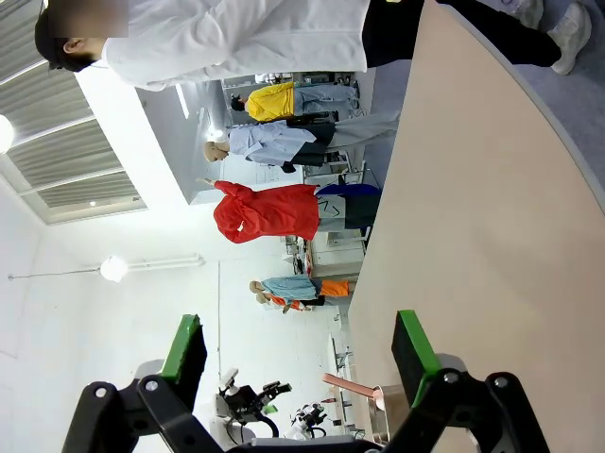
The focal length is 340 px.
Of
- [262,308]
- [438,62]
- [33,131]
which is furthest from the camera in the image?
[262,308]

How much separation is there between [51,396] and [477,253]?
5450 mm

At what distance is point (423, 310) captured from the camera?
1.646ft

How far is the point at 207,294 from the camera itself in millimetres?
5891

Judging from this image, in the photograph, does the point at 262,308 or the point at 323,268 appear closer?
the point at 323,268

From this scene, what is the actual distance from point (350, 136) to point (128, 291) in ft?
17.760

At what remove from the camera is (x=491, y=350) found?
30.2cm

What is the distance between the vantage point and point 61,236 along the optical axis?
467.8 centimetres

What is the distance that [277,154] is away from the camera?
2.473 metres

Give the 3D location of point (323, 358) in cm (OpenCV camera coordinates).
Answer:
(33.3, 213.1, 546.3)

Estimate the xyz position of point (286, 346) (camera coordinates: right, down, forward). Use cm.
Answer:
(-28.8, 195.5, 555.0)

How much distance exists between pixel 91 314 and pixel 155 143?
364.9 cm

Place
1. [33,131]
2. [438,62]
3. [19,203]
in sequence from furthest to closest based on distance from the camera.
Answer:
[19,203]
[33,131]
[438,62]

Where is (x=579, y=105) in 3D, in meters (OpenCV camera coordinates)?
(0.973, -0.445, 0.860)

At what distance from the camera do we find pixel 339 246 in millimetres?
5445

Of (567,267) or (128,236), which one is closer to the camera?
(567,267)

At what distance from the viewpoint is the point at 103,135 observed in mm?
3567

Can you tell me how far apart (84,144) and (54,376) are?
10.889ft

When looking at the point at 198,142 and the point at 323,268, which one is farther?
the point at 323,268

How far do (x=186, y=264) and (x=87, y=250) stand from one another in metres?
1.861

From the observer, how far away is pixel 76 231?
183.74 inches

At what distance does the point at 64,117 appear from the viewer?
3.197 m

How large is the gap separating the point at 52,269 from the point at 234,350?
3371 millimetres
